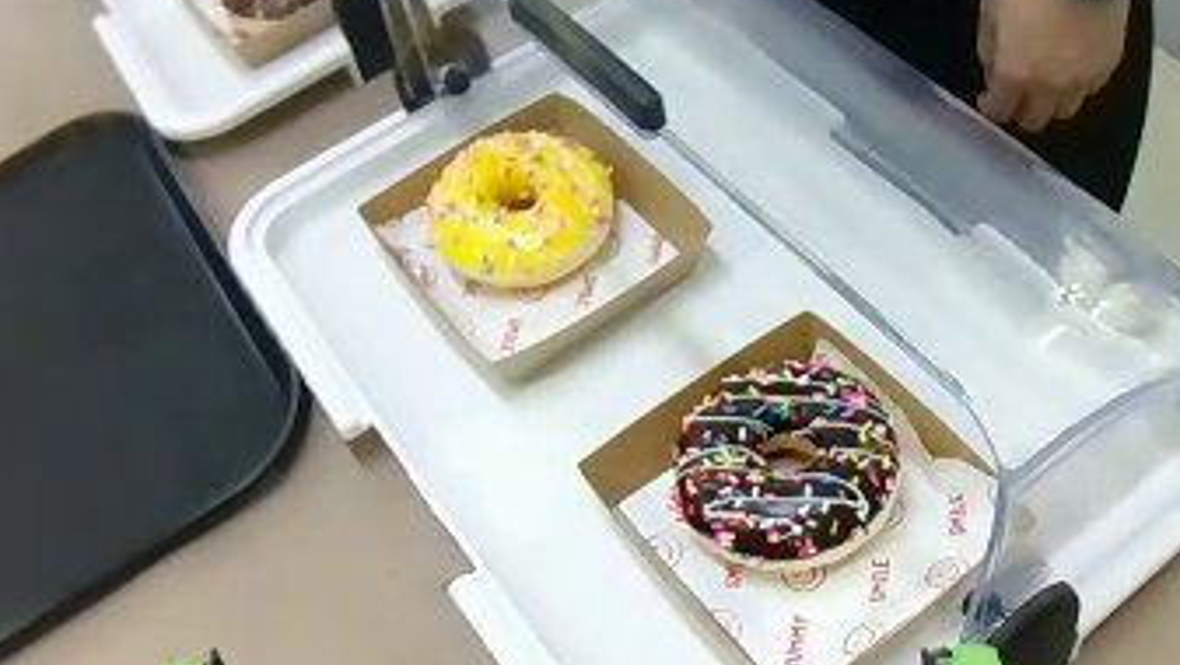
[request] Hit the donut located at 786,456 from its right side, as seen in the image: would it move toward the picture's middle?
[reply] Yes
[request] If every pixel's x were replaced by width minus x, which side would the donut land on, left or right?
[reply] Left
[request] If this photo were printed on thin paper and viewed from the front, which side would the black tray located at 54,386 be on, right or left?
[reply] Left
